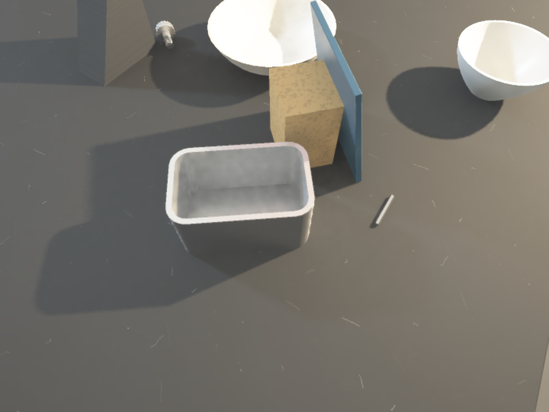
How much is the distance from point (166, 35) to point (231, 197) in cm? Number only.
26
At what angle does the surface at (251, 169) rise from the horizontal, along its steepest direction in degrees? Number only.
90
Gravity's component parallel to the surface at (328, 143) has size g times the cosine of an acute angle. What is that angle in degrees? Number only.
0
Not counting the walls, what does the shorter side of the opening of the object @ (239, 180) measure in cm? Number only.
7
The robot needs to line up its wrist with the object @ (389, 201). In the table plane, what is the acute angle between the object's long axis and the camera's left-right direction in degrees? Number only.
57
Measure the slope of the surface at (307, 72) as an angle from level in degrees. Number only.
0
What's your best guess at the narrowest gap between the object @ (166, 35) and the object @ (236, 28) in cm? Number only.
6
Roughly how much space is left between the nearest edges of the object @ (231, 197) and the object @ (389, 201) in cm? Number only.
6
